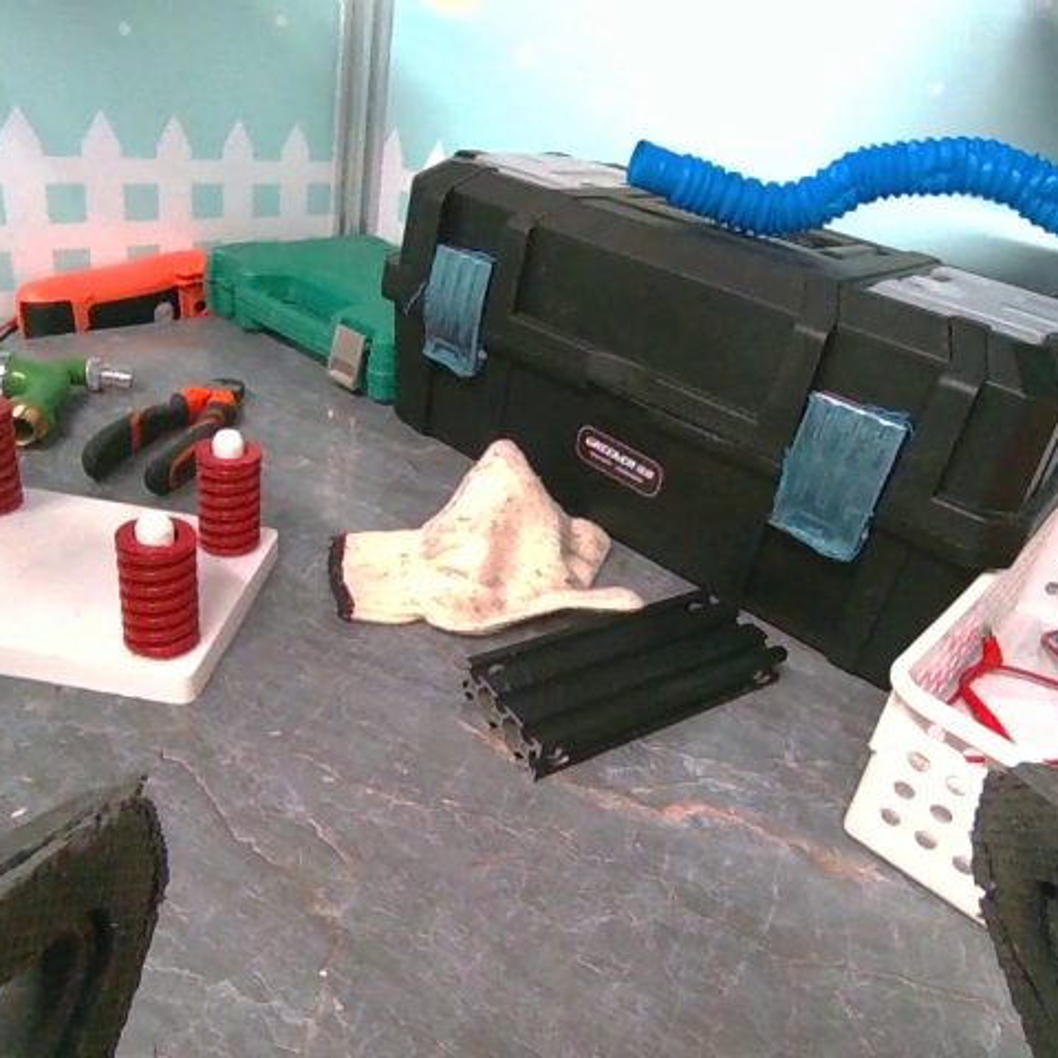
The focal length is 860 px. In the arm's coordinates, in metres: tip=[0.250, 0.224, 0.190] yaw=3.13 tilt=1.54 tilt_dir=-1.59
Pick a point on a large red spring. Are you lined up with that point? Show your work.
Large red spring: at (230, 474)
Going straight down, the gripper lands: below the picture
Error right in the picture ≈ -0.126 m
Error up in the picture ≈ 0.282 m
Picture right, in the arm's axes = (cos(yaw), sin(yaw)) = (cos(3.13), sin(3.13)) = (-1.000, 0.012)
Picture up, in the arm's axes = (-sin(yaw), cos(yaw)) = (-0.012, -1.000)
Move = error right × picture right + error up × picture up = -0.126 × (-1.000, 0.012) + 0.282 × (-0.012, -1.000) = (0.123, -0.284) m
Goal = tip + move = (0.250, 0.224) + (0.123, -0.284) = (0.373, -0.060) m
Distance to move = √(0.123² + (-0.284)²) = 0.309 m
Lined up (within 0.02 m)? 0.309 ≥ 0.02, so no
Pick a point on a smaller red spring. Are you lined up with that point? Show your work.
Smaller red spring: at (157, 578)
Going straight down, the gripper lands: below the picture
Error right in the picture ≈ -0.129 m
Error up in the picture ≈ 0.207 m
Picture right, in the arm's axes = (cos(yaw), sin(yaw)) = (cos(3.13), sin(3.13)) = (-1.000, 0.012)
Picture up, in the arm's axes = (-sin(yaw), cos(yaw)) = (-0.012, -1.000)
Move = error right × picture right + error up × picture up = -0.129 × (-1.000, 0.012) + 0.207 × (-0.012, -1.000) = (0.127, -0.209) m
Goal = tip + move = (0.250, 0.224) + (0.127, -0.209) = (0.377, 0.015) m
Distance to move = √(0.127² + (-0.209)²) = 0.245 m
Lined up (within 0.02 m)? 0.245 ≥ 0.02, so no
